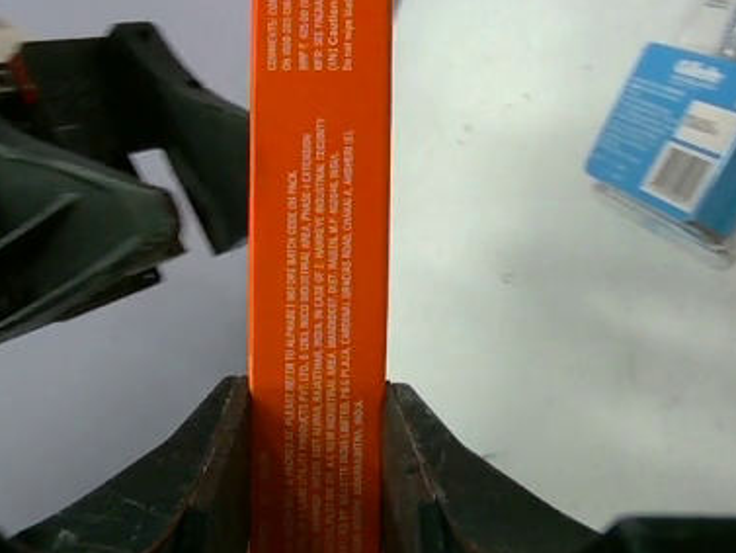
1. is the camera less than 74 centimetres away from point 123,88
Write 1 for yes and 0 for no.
1
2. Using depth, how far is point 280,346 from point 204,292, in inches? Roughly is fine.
Around 24 inches.
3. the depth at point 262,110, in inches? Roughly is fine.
Around 5 inches.
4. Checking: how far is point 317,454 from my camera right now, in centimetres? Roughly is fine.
Around 13 centimetres.
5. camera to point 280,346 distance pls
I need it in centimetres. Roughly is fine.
Around 13 centimetres.
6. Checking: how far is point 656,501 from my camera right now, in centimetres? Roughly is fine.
Around 34 centimetres.
